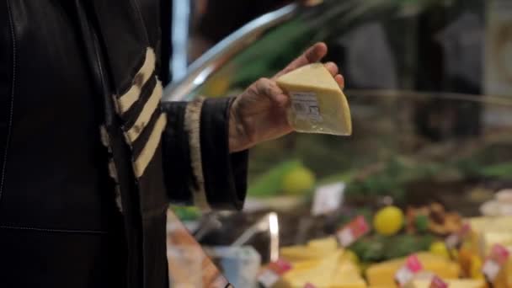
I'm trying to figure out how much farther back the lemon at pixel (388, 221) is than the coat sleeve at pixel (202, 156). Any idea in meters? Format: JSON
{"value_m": 0.69}
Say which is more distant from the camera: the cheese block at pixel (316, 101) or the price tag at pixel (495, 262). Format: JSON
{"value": "price tag"}
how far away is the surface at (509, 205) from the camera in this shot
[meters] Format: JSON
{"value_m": 2.54}
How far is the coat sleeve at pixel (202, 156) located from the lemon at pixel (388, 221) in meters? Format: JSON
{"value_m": 0.79}
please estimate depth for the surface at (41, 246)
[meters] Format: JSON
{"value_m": 1.46}
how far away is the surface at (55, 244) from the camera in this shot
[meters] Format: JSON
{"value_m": 1.47}
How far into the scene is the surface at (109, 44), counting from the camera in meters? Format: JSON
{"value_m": 1.48}
